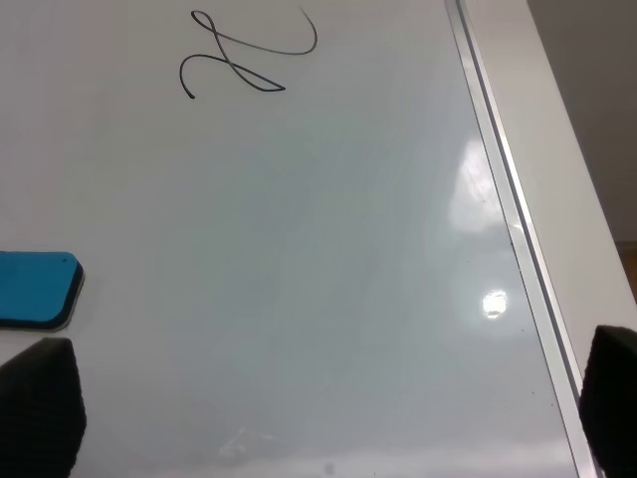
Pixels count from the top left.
camera distance the notes at pixel (x=230, y=64) minus the eraser at pixel (x=37, y=289)	0.174m
the point at (x=408, y=21) compared to the point at (x=180, y=306), nearer	the point at (x=180, y=306)
the point at (x=469, y=92) depth	0.577m
camera-to-point at (x=464, y=257) distance	0.461m
line length the notes at pixel (x=230, y=64) to the eraser at pixel (x=37, y=289)	0.288m
camera depth of the point at (x=182, y=26)	0.623m
true distance the point at (x=408, y=21) to the point at (x=182, y=26)	0.234m
